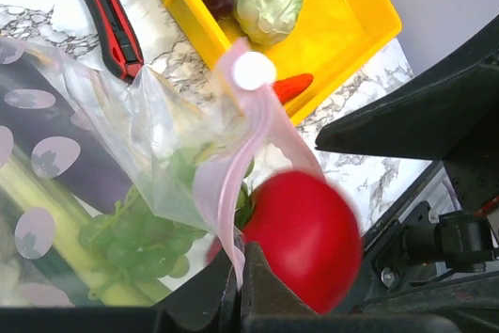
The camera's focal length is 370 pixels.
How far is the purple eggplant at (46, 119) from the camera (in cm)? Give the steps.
True size ≈ 4.1 cm
Opposite edges: (17, 145), (67, 102)
Size in pixels = √((67 − 17)² + (145 − 102)²) = 66 px
Distance = focal length × true size / size in pixels = 370 × 4.1 / 66 = 23.0 cm
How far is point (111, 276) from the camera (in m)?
0.208
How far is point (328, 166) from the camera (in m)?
0.549
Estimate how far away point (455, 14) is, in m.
0.670
